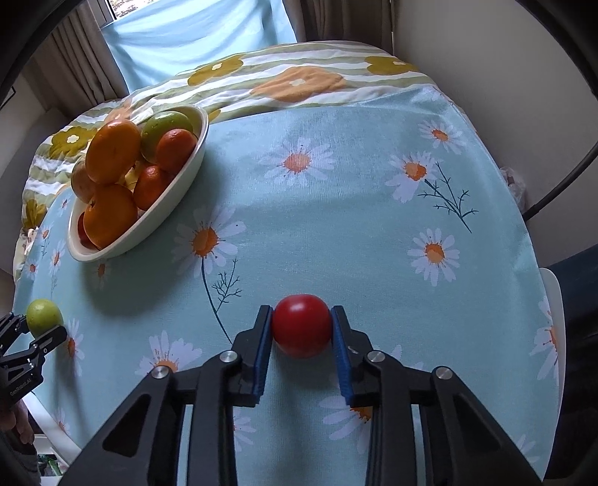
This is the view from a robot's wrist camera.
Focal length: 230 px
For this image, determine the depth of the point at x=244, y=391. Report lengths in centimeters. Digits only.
6.7

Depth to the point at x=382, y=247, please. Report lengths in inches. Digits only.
5.5

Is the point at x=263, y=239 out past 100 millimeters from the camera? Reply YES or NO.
YES

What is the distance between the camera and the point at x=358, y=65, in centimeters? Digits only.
59.1

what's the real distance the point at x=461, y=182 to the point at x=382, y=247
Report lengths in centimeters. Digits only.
10.2

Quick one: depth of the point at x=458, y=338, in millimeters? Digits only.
110

